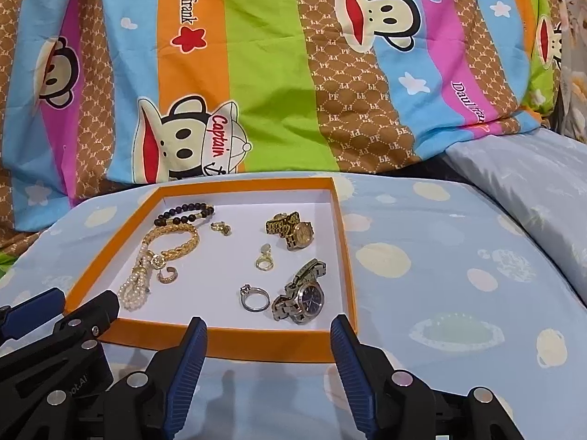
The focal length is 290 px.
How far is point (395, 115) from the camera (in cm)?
41.6
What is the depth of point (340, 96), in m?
0.431
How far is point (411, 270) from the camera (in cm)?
21.5
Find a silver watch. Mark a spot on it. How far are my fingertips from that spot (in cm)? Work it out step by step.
Where the fingertips would meet: pixel (270, 332), depth ≈ 12.9 cm
Silver watch: pixel (301, 302), depth ≈ 18.7 cm
Ahead = object depth − fingertip depth = 18.7 − 12.9 = 5.8 cm
Right of the fingertips ≈ 2.1 cm
Down from the fingertips ≈ -0.5 cm
Total distance = √(ahead² + right² + down²) = √(5.8² + 2.1² + (-0.5)²) = 6.2 cm
